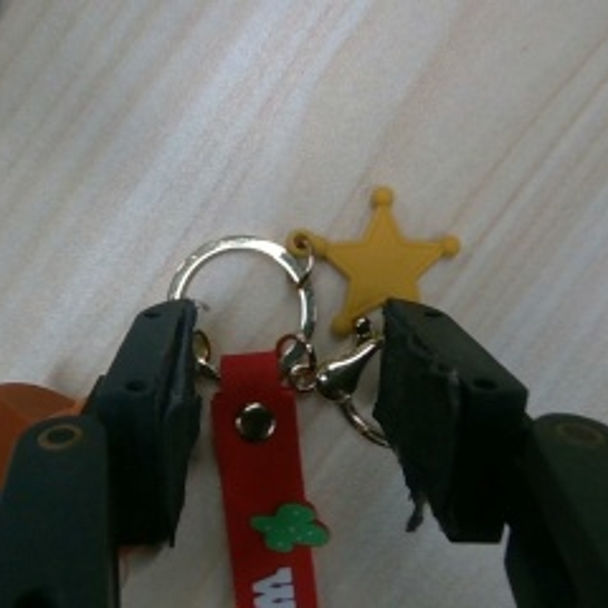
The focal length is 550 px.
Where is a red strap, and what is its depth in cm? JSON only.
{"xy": [267, 505], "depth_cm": 10.9}
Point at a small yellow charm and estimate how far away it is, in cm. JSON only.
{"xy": [381, 262], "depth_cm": 10.9}
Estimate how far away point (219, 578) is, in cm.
11.4
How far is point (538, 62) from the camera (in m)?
0.11
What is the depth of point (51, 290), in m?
0.11
